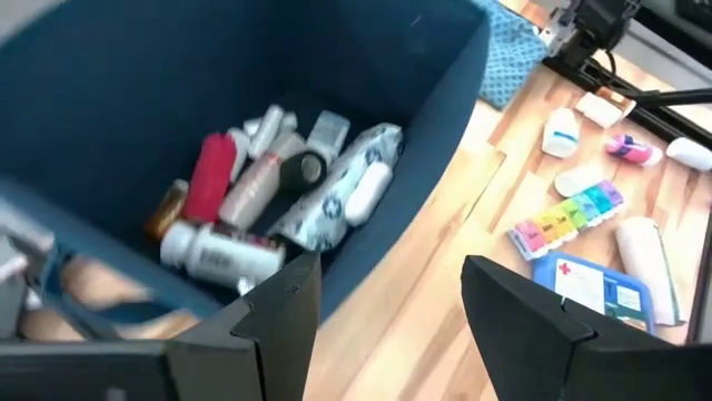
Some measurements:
- the bin at (135, 76) gripper-relative location: Left by 8 inches / up by 2 inches / forward by 10 inches.
- the small black tape roll at (303, 172) left-right offset: Left by 3 inches.
- the white bottle at (224, 255) lateral position vs fingertips: Left by 6 inches.
